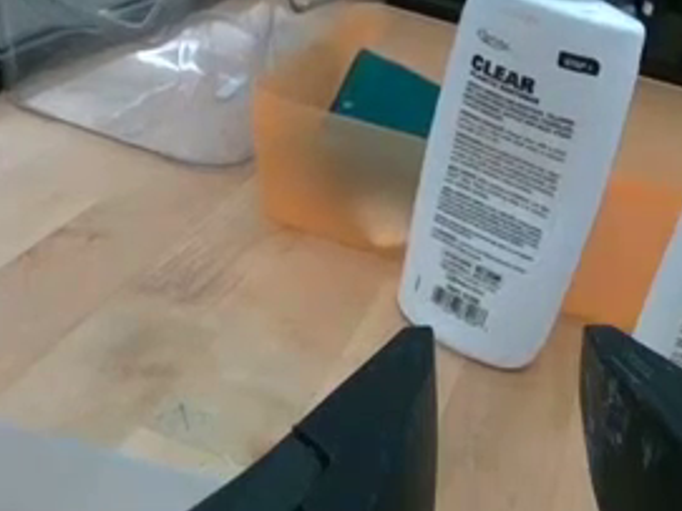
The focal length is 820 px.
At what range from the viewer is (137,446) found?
282 millimetres

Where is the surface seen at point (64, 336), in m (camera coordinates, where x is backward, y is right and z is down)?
(-0.321, -0.103, 0.030)

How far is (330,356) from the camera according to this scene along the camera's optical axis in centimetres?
33.0

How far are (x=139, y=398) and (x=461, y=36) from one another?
0.173 meters

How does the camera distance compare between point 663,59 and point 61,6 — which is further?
point 663,59

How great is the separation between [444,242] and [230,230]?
11.6 cm

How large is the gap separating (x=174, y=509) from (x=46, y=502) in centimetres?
2.7

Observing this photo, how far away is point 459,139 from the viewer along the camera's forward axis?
0.301m

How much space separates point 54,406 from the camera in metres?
0.293

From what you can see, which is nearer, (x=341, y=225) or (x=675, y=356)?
(x=675, y=356)

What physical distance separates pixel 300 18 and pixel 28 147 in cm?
15.3

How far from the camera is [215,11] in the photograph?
38.3 centimetres

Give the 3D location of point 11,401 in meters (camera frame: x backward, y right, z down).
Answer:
(-0.293, -0.111, 0.049)

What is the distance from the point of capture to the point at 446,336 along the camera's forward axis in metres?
0.335

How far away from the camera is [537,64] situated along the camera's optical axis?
0.269 m

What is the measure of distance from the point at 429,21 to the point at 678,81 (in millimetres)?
226

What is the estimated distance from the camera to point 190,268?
366 mm

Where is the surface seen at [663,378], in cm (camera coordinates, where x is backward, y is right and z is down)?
(-8.5, 3.5, 1.3)

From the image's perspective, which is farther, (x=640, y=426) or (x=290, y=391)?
(x=290, y=391)

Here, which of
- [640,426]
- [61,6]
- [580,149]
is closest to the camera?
[640,426]

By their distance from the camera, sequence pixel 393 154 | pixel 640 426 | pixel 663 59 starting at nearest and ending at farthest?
pixel 640 426
pixel 393 154
pixel 663 59

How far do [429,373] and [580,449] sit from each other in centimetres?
23.5

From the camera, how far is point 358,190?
363 mm
